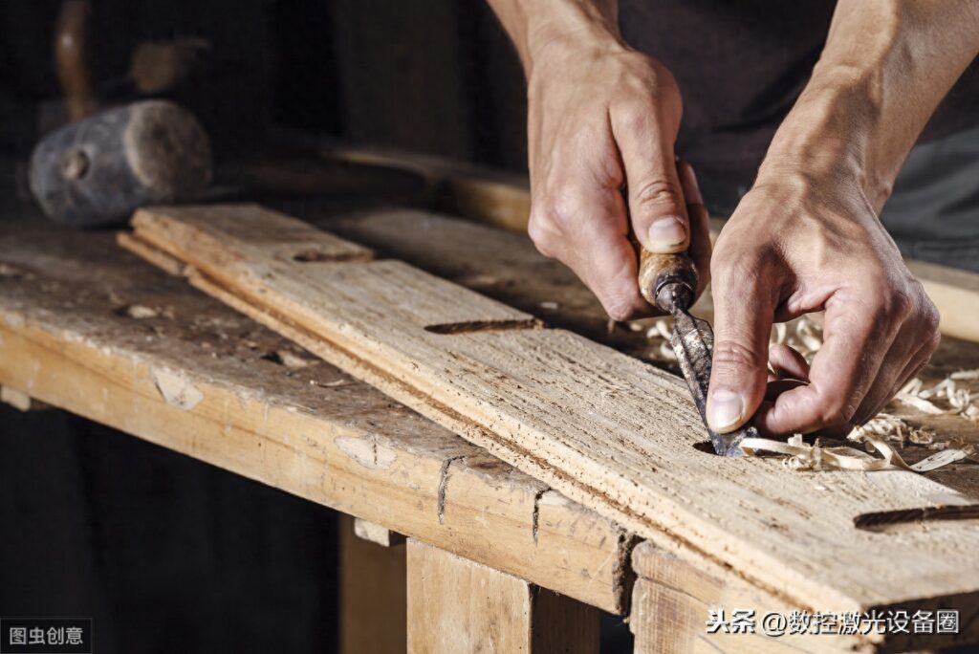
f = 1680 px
<question>Tell me the distance between the camera and the chisel located at column 686, row 334.
A) 714mm B) 358mm C) 1427mm</question>
<answer>A</answer>
<question>What's the depth to the chisel metal blade located at column 700, row 374?
A) 2553mm B) 1331mm C) 4896mm D) 694mm</question>
<answer>D</answer>
<question>Range to the curled wood shaving located at column 825, row 455?
A) 300mm B) 650mm</question>
<answer>B</answer>
<question>Estimate the distance from the camera to the surface at column 761, row 248.
A) 364mm B) 669mm C) 1230mm D) 198mm</question>
<answer>B</answer>
<question>Depth reading at the surface at column 511, row 424?
A) 694mm B) 5619mm C) 2798mm D) 1394mm</question>
<answer>A</answer>
<question>How far does the camera sit from the surface at column 902, row 344?
A) 1181mm B) 676mm</question>
<answer>B</answer>
<question>Range to the surface at column 906, row 293?
A) 667mm B) 351mm</question>
<answer>A</answer>
